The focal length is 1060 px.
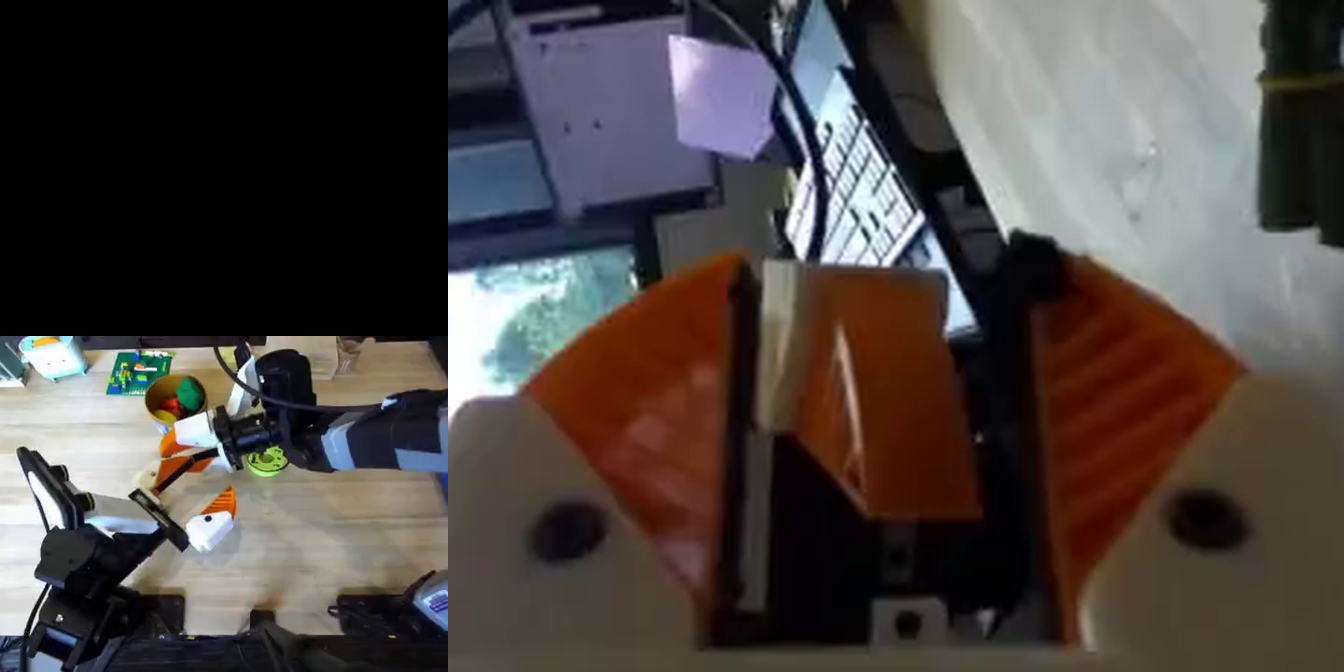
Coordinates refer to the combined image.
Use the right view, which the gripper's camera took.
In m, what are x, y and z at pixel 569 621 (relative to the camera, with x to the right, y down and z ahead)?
(-0.035, 0.030, 0.114)

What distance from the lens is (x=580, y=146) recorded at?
3.07 m

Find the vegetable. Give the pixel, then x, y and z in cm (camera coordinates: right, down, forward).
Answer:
(1310, 36), at (11.0, -8.0, 28.1)

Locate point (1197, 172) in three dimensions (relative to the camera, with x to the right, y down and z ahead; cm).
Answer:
(10.9, -5.9, 38.6)

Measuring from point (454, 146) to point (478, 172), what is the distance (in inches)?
5.27

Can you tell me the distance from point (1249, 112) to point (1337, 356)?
8.4 cm

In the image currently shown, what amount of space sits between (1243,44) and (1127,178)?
0.341 feet

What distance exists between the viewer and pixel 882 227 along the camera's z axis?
0.87 m

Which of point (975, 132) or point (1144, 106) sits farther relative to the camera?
point (975, 132)

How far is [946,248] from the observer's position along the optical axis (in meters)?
0.76

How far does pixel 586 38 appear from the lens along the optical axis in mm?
2818

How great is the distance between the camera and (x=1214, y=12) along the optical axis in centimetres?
35.8

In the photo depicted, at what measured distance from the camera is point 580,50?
2.84 m

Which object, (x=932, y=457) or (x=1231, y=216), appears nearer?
(x=932, y=457)

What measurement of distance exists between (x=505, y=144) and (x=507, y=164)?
0.268 ft

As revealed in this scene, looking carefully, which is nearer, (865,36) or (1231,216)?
(1231,216)

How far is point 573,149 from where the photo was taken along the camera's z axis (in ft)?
10.07

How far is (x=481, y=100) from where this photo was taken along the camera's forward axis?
13.337 ft

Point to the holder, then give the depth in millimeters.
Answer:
(850, 367), 195 millimeters
